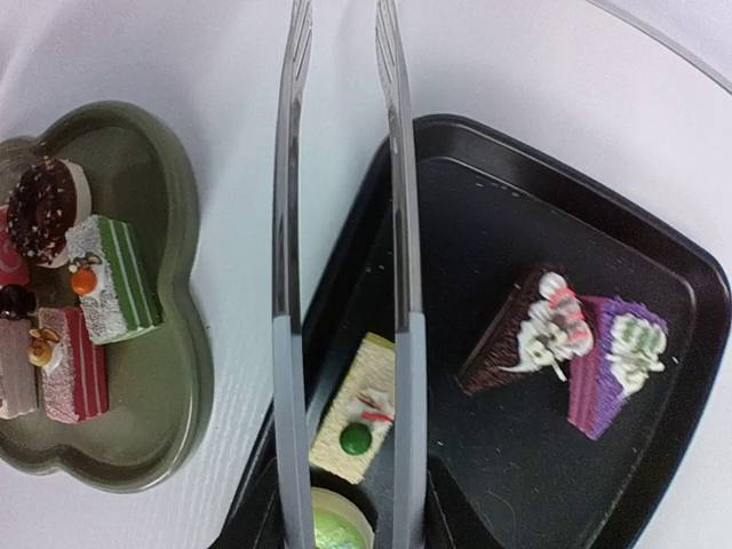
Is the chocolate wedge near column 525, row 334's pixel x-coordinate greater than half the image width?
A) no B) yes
B
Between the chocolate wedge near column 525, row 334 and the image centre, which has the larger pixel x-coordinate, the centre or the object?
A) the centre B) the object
B
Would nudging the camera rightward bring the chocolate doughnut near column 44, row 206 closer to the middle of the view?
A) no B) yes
A
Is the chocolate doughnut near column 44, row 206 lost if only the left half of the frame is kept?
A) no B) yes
A
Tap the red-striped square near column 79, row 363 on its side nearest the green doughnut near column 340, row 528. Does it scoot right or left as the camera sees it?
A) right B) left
B
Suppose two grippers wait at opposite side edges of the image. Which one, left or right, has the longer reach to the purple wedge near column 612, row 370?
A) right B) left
B
